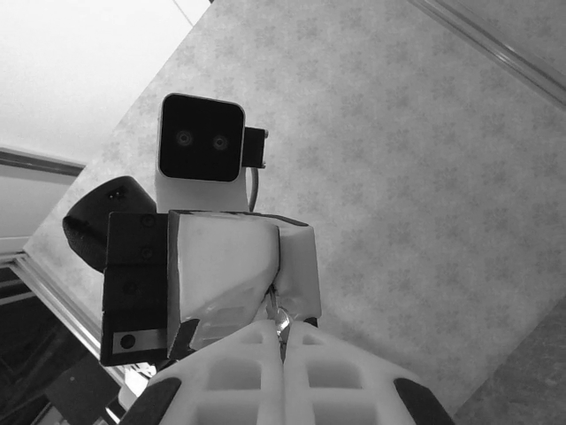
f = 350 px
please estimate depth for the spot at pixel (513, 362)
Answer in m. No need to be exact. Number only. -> 0.60
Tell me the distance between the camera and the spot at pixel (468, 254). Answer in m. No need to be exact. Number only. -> 0.69
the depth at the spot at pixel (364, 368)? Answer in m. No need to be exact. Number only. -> 0.07
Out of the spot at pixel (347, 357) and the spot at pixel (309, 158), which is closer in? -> spot at pixel (347, 357)
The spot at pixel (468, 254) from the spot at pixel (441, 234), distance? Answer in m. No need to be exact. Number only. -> 0.06
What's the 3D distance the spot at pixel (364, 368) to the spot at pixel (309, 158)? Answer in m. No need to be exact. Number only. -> 0.68
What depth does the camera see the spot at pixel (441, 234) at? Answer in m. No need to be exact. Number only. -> 0.69
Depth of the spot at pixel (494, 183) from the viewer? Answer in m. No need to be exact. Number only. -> 0.68
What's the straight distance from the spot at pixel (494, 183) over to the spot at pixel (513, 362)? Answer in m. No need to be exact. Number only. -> 0.33
